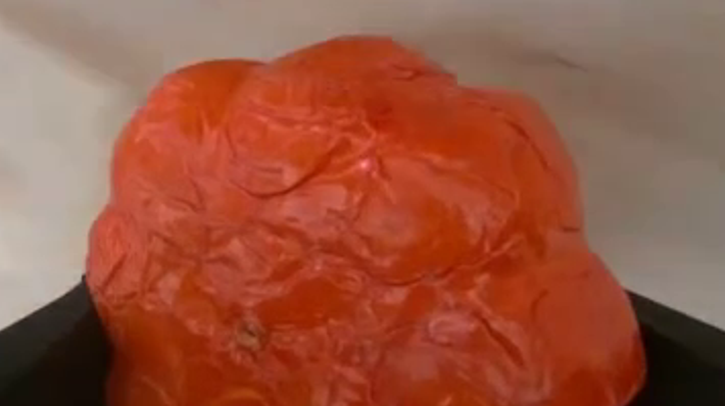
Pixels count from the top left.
Operator: wrist view, fingers at the red tomato at (354,292), up or down?
Robot: up
